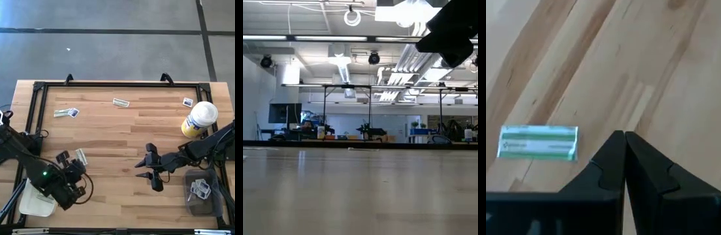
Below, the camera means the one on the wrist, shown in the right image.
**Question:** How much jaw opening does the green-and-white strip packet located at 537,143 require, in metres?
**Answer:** 0.036 m

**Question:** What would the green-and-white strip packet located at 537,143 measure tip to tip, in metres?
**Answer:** 0.090 m

